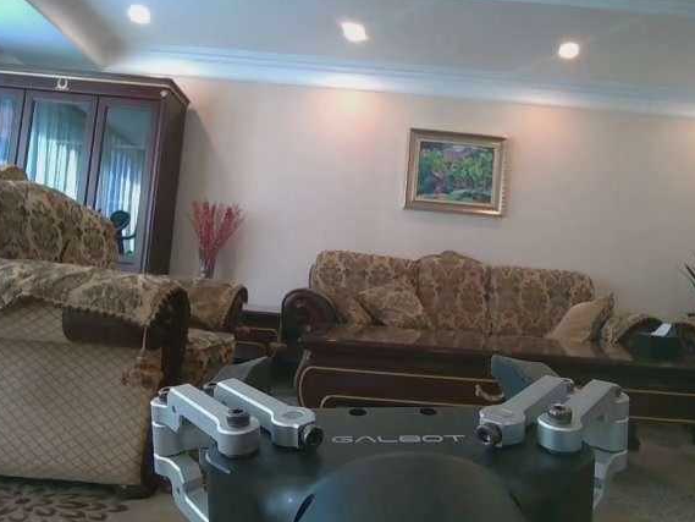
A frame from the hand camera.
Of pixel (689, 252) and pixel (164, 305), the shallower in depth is pixel (164, 305).
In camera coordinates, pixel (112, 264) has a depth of 7.6 ft.
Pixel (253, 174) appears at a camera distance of 13.0 ft.
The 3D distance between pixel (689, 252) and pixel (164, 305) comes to 13.8 ft.
